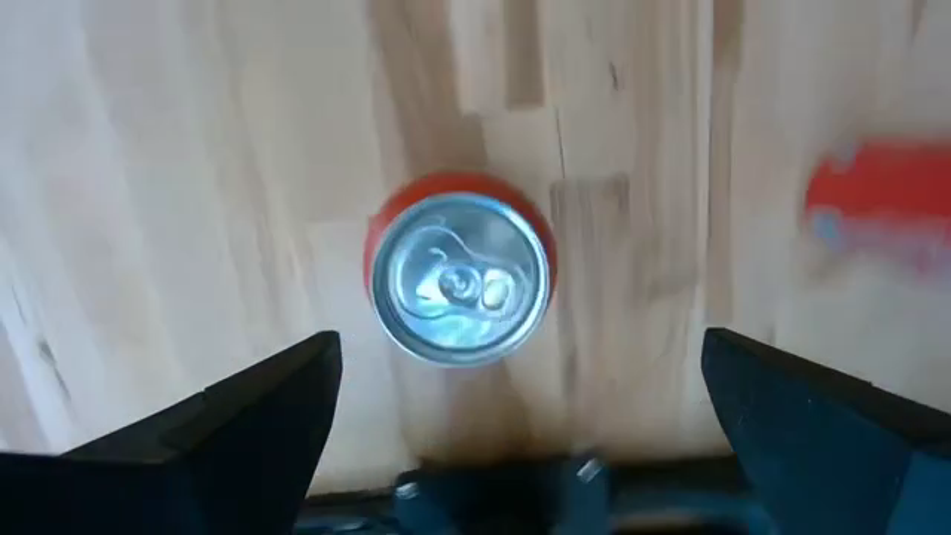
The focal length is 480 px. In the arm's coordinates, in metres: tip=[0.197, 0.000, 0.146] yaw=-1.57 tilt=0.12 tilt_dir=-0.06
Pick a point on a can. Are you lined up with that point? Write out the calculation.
Can: at (461, 260)
Spot straight below the gripper: (511, 303)
Offset right in the picture ≈ -0.015 m
Offset up in the picture ≈ 0.013 m
Picture right, in the arm's axes = (cos(yaw), sin(yaw)) = (cos(-1.57), sin(-1.57)) = (0.001, -1.000)
Picture up, in the arm's axes = (-sin(yaw), cos(yaw)) = (1.000, 0.001)
Move = offset right * picture right + offset up * picture up = -0.015 * (0.001, -1.000) + 0.013 * (1.000, 0.001) = (0.013, 0.015) m
New position = tip + move = (0.197, 0.000) + (0.013, 0.015) = (0.210, 0.015) m
Length of the move = sqrt(0.013^2 + 0.015^2) = 0.01985 m
Lined up (within 0.02 m)? 0.01985 < 0.02, so yes
